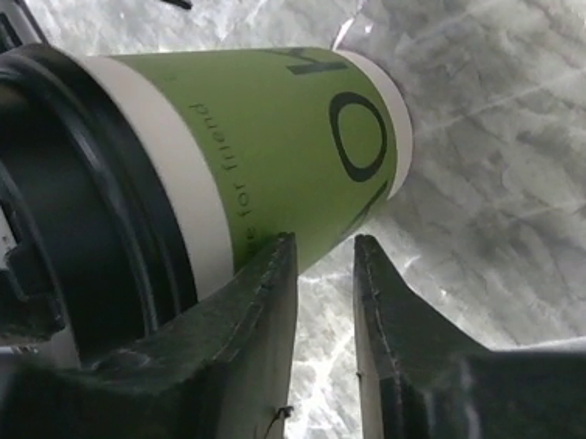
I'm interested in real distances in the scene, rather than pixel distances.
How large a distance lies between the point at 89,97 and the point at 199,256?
0.038 meters

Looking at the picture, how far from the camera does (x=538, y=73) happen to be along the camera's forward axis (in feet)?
0.546

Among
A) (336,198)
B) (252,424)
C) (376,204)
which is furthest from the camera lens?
(376,204)

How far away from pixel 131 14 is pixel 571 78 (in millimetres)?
236

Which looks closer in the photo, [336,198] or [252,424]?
[252,424]

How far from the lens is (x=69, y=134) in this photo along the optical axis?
0.121m

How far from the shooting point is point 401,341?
8.4cm

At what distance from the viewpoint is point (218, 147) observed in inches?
5.27

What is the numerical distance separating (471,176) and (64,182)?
0.411 ft

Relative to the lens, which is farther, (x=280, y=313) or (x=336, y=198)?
(x=336, y=198)

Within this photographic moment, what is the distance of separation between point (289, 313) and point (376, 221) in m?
0.097

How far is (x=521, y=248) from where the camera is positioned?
18.7 centimetres

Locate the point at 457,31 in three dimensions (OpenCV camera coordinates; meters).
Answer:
(0.051, -0.058, 0.182)

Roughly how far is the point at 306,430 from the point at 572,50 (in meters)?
0.221

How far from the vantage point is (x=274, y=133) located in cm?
14.8

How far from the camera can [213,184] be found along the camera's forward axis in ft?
0.428

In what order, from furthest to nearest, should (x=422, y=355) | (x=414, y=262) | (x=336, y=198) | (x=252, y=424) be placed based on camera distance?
(x=414, y=262), (x=336, y=198), (x=252, y=424), (x=422, y=355)

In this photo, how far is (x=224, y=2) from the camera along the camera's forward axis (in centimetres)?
26.0

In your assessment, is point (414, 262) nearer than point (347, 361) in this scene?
Yes

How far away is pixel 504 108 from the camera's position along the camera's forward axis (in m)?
0.177

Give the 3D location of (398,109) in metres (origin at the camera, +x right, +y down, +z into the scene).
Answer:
(0.035, -0.036, 0.198)

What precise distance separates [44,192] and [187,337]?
0.157 feet

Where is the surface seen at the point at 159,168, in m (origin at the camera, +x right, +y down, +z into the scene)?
(-0.026, -0.010, 0.123)
